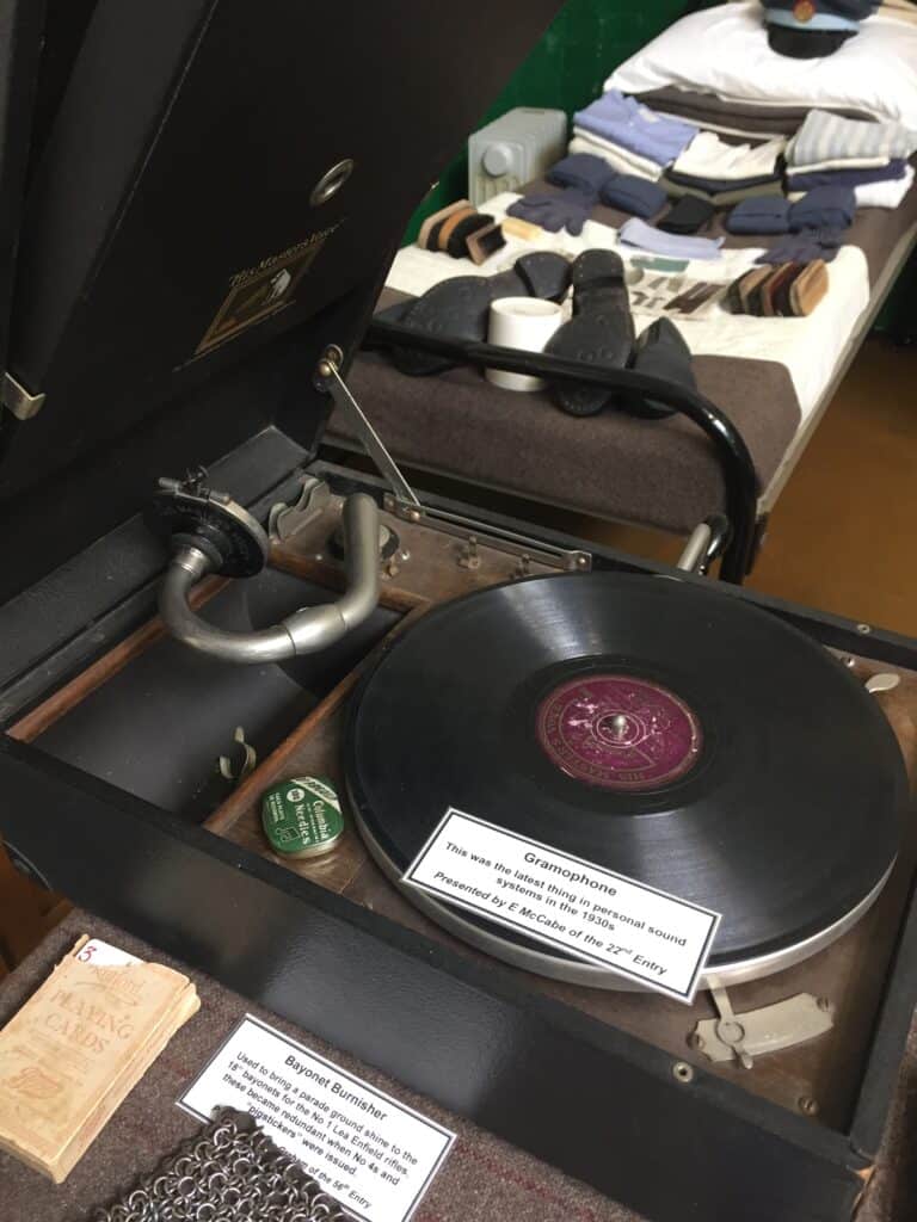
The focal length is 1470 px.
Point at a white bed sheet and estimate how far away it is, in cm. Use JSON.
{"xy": [705, 333], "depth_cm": 241.6}
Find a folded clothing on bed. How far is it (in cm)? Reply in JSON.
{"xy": [718, 196], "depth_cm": 288.7}
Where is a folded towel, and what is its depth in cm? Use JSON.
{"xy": [635, 128], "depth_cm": 301.4}
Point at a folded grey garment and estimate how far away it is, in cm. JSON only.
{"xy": [736, 112], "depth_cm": 307.9}
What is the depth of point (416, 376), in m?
2.257
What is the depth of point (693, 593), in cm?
162.8
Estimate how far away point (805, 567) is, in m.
2.694
